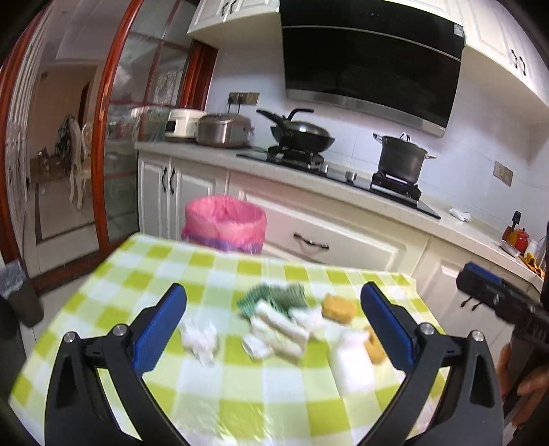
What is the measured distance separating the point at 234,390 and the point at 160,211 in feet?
3.53

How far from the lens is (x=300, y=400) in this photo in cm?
21.0

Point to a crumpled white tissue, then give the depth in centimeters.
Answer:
(200, 338), 24.5 centimeters

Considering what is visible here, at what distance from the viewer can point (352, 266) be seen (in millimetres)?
657

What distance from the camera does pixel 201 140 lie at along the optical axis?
1.06 meters

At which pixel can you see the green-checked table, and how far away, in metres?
(113, 292), 0.301 metres

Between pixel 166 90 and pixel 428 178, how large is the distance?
180.7 centimetres

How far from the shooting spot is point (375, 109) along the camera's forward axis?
87.6 cm

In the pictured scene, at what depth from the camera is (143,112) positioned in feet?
3.62

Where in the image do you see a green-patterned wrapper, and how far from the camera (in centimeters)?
(275,300), 33.4 centimeters

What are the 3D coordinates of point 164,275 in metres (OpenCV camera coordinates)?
(-0.227, 0.103, 0.390)

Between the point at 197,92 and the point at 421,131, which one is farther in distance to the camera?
the point at 197,92

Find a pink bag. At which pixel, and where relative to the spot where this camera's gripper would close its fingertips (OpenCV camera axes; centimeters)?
[224,223], offset (-12.0, -4.1, 38.4)

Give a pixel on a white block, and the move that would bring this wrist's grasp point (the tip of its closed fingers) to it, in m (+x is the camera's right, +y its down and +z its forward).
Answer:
(353,364), offset (0.115, 0.163, 0.110)

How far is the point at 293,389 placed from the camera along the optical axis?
0.23 m

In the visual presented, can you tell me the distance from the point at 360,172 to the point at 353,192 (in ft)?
1.93

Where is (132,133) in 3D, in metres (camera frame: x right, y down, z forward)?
(-0.955, -0.627, 1.105)

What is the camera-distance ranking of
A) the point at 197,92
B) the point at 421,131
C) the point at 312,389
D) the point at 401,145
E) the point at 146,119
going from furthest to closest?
the point at 197,92
the point at 146,119
the point at 421,131
the point at 401,145
the point at 312,389

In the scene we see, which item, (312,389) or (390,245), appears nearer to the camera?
(312,389)

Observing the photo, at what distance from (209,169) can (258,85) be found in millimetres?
813

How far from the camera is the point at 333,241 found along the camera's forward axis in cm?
66.7

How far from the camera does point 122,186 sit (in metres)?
1.18
